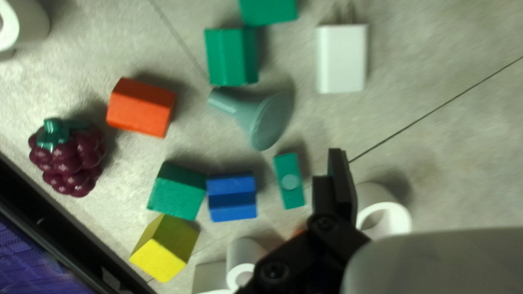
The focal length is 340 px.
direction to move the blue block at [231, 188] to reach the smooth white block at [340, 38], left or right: right
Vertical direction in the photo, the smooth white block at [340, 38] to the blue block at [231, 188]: down.
